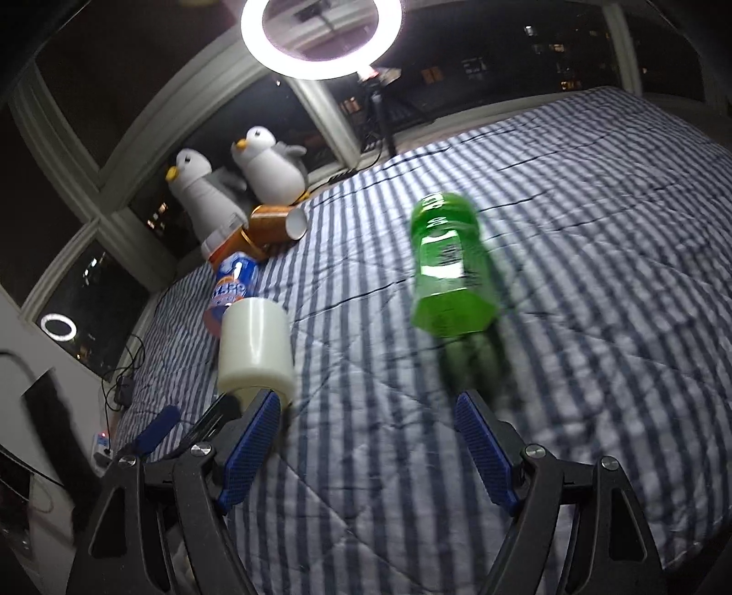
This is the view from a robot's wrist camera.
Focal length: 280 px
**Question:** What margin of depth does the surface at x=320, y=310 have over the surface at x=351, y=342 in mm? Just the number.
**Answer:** 49

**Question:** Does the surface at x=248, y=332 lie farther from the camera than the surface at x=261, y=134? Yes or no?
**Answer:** no

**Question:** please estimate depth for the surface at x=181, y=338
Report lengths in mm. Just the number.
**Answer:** 454

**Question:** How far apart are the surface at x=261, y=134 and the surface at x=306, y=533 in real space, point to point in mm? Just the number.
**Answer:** 646

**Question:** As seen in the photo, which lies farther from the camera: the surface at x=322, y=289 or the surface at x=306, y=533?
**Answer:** surface at x=322, y=289

